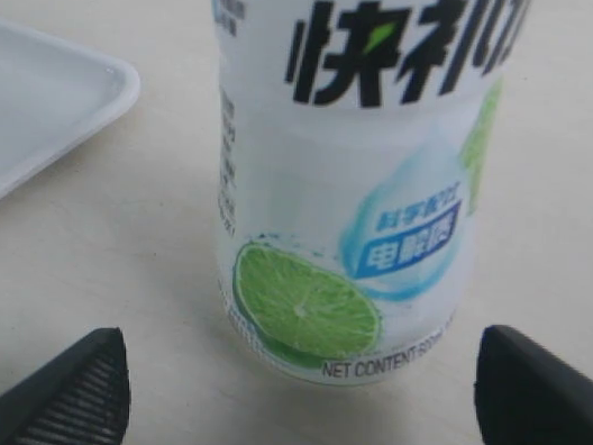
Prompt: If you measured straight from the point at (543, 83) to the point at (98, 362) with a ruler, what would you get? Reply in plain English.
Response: It's about 24.0 cm.

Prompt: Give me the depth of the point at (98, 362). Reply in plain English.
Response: It's about 10.0 cm away.

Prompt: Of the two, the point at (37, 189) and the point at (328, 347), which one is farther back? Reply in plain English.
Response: The point at (37, 189) is the farther one.

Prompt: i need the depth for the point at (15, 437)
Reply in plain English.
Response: Somewhere near 7.5 cm.

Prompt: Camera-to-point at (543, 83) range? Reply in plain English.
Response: It's roughly 26.2 cm from the lens.

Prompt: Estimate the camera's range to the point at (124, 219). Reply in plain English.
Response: Depth: 19.9 cm.

